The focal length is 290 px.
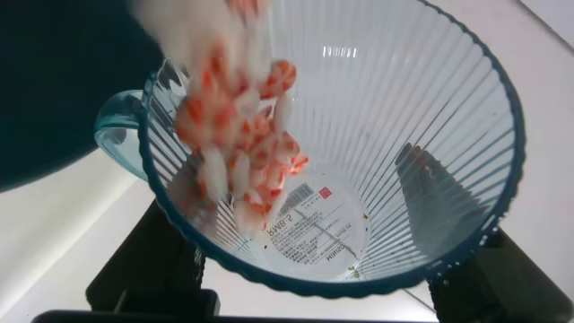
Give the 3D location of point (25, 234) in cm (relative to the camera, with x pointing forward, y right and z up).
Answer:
(29.8, -26.8, -7.2)

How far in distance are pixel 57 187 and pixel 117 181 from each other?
0.145 metres

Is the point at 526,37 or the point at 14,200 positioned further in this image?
the point at 526,37

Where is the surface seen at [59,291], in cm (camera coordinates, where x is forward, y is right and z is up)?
(42.1, -32.9, -18.4)

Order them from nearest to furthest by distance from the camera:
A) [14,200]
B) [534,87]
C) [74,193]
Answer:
[14,200]
[74,193]
[534,87]

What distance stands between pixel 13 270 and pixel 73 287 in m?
0.118

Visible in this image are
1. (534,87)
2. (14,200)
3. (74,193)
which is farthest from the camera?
(534,87)

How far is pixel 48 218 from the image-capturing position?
12.58 inches

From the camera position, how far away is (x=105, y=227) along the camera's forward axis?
0.465 meters

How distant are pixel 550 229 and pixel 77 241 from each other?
28.02 inches

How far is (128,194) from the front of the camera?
492 mm

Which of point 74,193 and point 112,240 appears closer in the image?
point 74,193

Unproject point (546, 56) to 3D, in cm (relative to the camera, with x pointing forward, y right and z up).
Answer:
(42.7, 38.7, 16.0)

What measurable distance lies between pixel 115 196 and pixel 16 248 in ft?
0.582

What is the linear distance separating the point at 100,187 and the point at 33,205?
119 millimetres

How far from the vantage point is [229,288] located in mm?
429

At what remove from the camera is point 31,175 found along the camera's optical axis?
110 mm

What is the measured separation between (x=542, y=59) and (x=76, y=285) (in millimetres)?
769

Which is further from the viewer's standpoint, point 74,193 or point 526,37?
point 526,37

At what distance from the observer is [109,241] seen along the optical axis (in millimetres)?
462

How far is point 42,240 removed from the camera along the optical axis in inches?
13.41

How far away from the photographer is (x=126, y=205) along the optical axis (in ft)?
1.592

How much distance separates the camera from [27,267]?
1.159 ft
